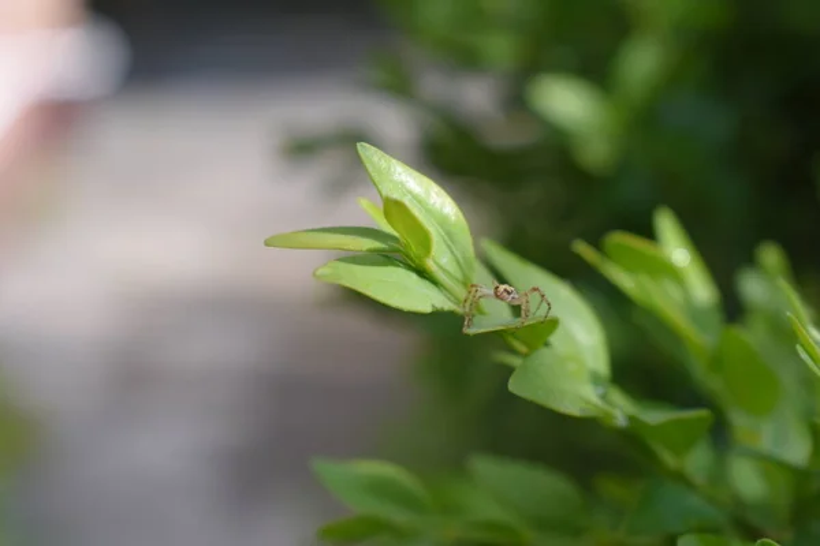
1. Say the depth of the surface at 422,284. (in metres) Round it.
0.18
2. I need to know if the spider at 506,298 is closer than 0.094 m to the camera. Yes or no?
No.
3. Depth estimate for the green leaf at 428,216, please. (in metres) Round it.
0.18
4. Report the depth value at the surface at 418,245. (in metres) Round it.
0.18
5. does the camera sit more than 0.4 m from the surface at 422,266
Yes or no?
No.
